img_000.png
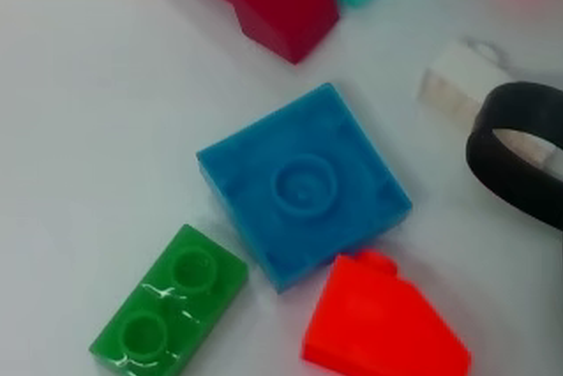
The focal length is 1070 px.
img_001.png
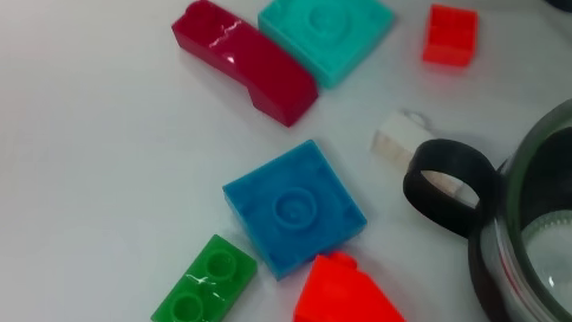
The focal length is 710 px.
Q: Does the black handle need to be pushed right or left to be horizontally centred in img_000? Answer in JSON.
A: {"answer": "left"}
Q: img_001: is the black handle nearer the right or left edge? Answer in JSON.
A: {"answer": "right"}
